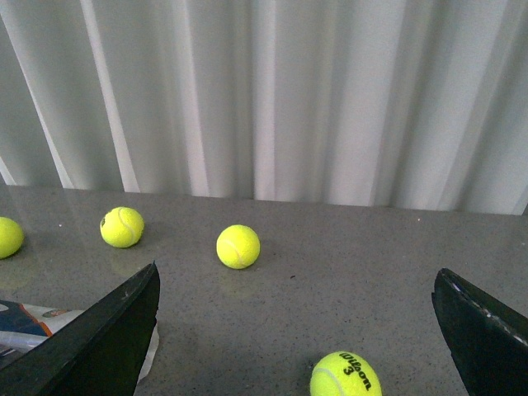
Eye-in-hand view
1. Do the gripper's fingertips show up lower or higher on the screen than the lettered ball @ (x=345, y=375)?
Higher.
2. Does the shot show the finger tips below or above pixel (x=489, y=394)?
Above.
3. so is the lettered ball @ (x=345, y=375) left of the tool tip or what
Nope.
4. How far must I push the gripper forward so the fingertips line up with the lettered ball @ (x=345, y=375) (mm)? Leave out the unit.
106
